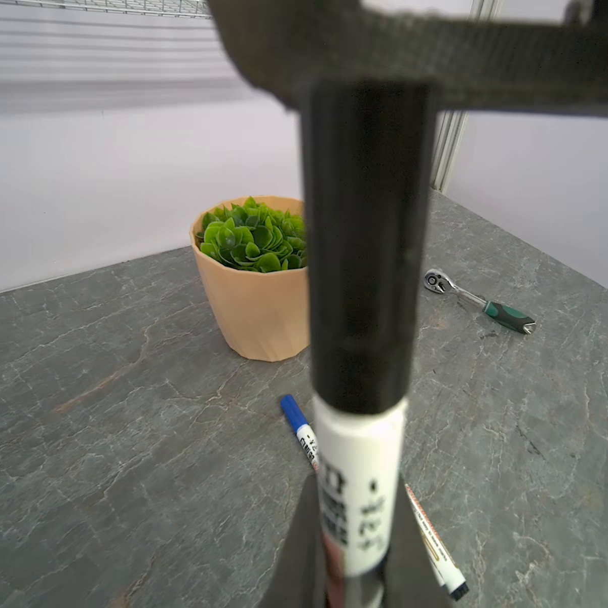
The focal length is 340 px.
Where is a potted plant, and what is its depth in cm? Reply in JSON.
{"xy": [246, 235], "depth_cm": 30.6}
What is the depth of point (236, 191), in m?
0.527
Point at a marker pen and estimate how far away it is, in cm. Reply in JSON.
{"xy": [459, 587], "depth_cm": 23.0}
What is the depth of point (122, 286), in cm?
42.2
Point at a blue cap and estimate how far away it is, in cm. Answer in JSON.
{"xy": [290, 406], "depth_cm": 31.7}
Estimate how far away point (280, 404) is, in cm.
32.1
